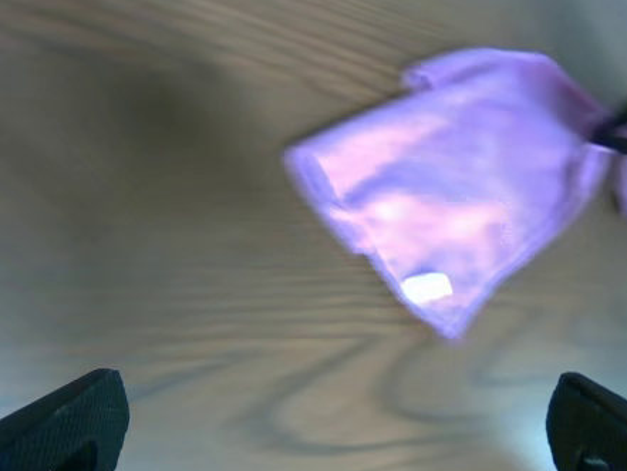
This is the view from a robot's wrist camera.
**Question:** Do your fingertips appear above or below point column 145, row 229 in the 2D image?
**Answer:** below

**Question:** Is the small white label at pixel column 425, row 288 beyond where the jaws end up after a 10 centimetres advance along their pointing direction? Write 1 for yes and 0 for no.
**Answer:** 1

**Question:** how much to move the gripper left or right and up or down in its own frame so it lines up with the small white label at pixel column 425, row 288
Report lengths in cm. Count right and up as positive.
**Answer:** (+7, -12)

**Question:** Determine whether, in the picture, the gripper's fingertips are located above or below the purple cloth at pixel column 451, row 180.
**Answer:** below

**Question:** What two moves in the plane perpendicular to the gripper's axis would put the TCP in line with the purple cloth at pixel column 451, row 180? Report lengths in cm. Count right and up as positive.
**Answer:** (+10, -6)

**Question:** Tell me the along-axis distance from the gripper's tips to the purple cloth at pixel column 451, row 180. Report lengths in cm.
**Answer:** 29

